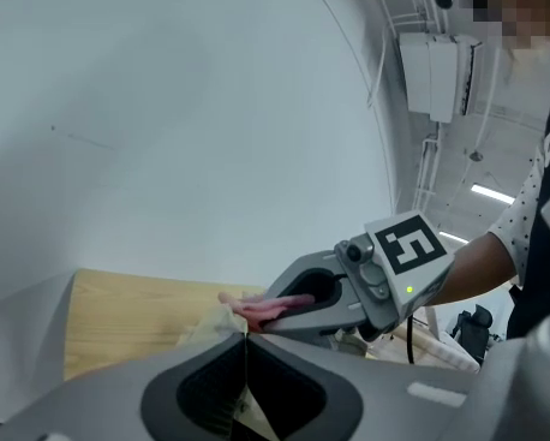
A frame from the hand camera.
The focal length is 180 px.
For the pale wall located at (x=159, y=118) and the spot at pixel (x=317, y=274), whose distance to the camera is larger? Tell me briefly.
the pale wall located at (x=159, y=118)
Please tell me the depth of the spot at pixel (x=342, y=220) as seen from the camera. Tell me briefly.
It's 1200 mm away.
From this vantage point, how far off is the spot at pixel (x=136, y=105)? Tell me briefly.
The camera is 264 mm from the spot at pixel (x=136, y=105).
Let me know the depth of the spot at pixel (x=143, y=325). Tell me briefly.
Roughly 210 mm from the viewpoint.
